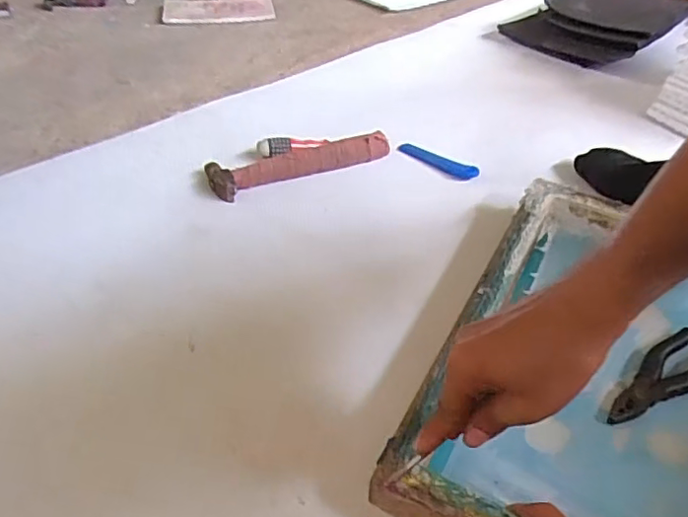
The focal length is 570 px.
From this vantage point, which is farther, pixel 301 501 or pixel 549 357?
pixel 301 501

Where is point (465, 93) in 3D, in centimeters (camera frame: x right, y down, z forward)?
(21.1, -28.7, 99.5)

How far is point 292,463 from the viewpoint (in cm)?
47.0

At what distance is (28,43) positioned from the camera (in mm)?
1170

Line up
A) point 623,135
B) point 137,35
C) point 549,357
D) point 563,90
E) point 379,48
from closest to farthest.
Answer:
point 549,357 < point 623,135 < point 563,90 < point 379,48 < point 137,35

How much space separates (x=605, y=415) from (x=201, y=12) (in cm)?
119.7

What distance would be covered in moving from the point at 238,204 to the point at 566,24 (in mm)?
773

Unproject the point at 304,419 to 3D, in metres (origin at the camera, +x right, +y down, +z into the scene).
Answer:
(-0.036, 0.145, 0.507)

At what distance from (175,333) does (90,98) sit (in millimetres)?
645

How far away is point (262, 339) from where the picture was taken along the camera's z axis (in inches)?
22.51

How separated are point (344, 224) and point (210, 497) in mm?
389

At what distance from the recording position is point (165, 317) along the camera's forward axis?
59.1 cm

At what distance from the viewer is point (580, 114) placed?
3.082ft

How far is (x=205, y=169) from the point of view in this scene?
2.513ft

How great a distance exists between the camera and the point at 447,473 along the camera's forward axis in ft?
1.505

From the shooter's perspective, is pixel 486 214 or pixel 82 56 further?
pixel 82 56

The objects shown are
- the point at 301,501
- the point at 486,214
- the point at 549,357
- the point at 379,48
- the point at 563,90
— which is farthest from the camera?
the point at 379,48

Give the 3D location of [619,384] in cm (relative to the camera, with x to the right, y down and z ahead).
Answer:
(25.1, 11.5, 51.5)

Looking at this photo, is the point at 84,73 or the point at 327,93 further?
the point at 84,73

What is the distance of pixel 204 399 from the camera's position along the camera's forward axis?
51.1cm

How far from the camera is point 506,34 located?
1145 mm

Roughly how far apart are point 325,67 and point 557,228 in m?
0.551

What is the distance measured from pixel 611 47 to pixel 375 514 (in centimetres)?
97.2
